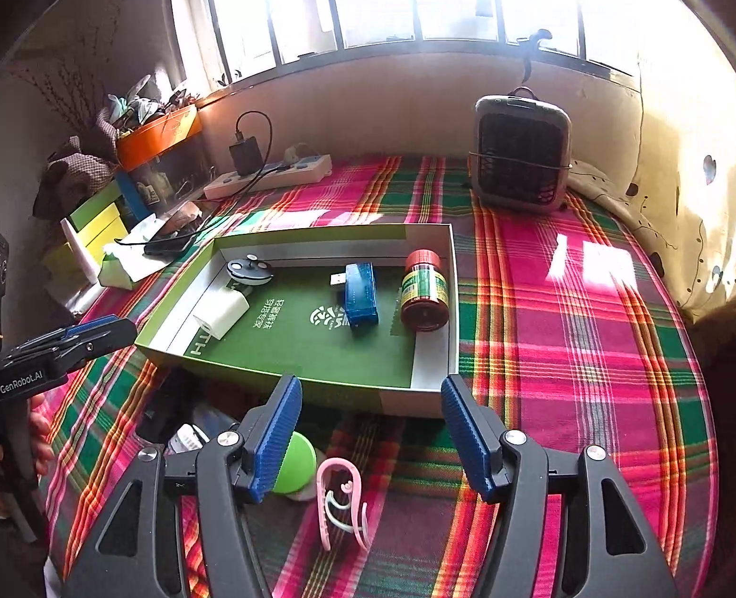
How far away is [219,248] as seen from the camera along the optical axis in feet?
0.95

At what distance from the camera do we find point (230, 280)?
0.28m

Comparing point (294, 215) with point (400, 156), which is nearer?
point (294, 215)

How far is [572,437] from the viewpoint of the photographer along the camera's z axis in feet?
0.41

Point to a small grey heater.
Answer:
(520,153)

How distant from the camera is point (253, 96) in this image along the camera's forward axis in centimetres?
48.1

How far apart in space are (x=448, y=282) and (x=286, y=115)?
515 millimetres

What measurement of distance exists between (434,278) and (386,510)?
14.5 cm

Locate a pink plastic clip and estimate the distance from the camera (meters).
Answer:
[342,501], 0.126 meters

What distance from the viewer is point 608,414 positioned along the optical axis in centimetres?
12.8

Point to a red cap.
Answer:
[423, 259]

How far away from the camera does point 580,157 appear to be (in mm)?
365

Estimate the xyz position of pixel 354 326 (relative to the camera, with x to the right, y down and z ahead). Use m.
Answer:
(-0.009, 0.020, 0.212)

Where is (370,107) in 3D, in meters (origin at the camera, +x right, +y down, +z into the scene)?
(0.004, -0.346, 0.446)

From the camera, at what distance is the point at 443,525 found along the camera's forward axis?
0.361 ft

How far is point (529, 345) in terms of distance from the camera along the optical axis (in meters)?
0.18

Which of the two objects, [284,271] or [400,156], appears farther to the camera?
[400,156]

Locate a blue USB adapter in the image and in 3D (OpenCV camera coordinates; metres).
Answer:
[360,293], at (-0.006, -0.004, 0.213)

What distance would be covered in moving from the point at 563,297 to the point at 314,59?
0.56 meters

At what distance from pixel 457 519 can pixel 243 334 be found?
0.660 ft

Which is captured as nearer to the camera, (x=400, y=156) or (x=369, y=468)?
(x=369, y=468)
